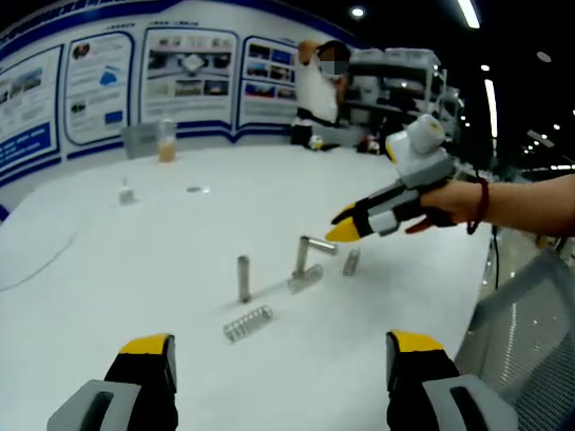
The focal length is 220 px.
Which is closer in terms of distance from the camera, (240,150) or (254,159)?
(254,159)

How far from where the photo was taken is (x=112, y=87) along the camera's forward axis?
1.287 metres

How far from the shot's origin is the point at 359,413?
0.123 meters

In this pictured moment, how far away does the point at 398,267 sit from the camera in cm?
32.3

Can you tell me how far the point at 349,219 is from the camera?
0.904 feet

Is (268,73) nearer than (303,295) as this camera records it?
No

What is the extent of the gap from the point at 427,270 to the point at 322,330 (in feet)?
0.764

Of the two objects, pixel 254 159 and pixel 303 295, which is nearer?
pixel 303 295

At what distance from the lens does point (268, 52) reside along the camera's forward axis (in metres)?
2.033

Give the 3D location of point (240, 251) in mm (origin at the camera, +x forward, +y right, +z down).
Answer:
(321, -70, 52)

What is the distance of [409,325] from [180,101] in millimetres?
2307

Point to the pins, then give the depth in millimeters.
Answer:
[244, 278], 217 millimeters

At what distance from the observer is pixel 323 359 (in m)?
0.175

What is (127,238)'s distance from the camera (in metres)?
0.308

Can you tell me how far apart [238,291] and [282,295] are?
0.052 m

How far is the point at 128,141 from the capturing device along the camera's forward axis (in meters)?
1.198

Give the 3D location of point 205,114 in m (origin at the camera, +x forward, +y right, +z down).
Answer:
(1.997, -0.816, -1.039)

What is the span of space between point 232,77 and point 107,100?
1.278m
